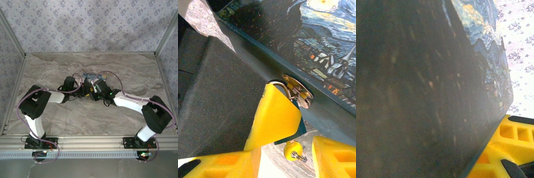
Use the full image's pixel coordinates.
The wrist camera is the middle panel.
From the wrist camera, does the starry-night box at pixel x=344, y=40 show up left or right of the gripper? right
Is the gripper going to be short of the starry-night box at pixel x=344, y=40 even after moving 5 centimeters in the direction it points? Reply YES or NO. NO
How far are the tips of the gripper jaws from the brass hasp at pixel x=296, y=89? 3.6 centimeters
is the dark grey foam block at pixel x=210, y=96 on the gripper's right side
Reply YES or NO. NO
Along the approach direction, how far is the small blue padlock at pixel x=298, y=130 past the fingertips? 0.8 centimeters
